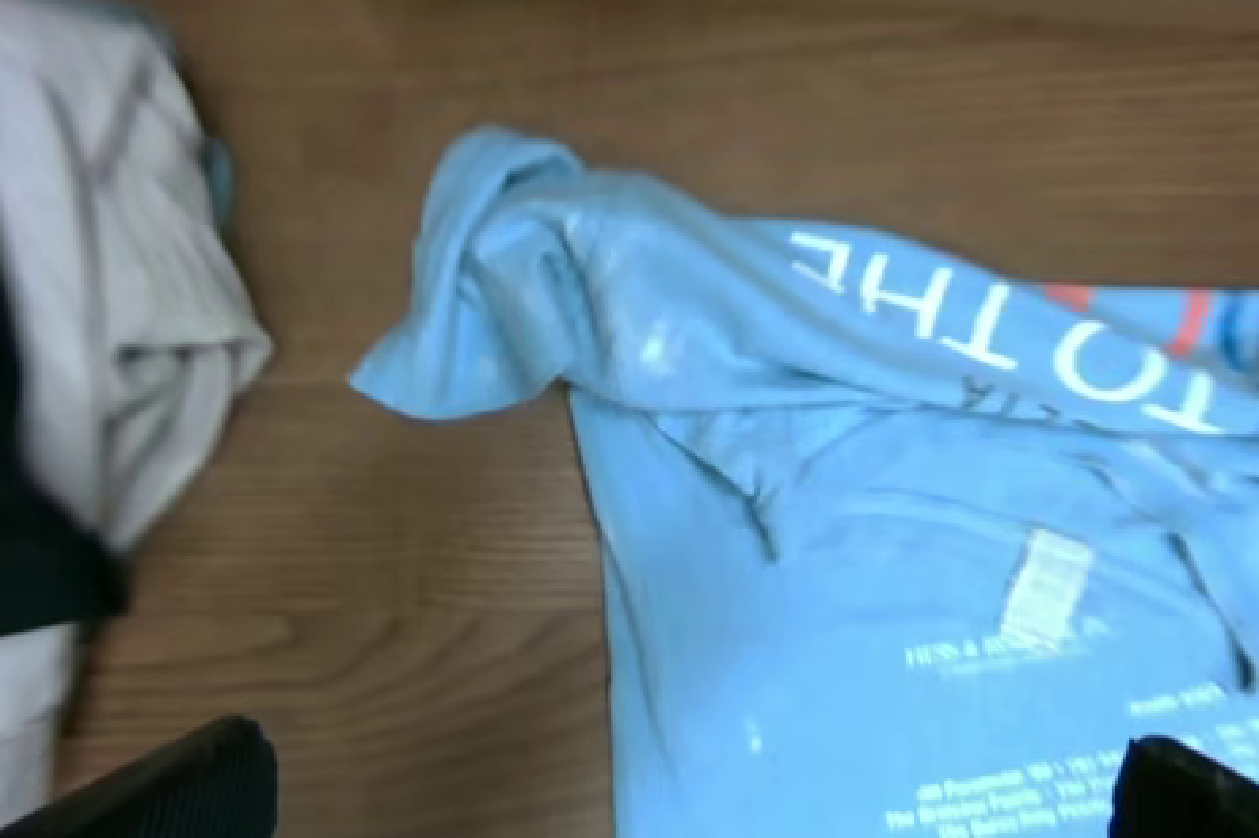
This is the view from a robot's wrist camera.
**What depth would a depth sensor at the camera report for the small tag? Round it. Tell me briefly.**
The range from the camera to the small tag is 36 centimeters.

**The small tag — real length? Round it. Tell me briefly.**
The true length of the small tag, not its pixel size, is 5 centimeters.

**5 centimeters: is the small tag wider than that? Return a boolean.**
False

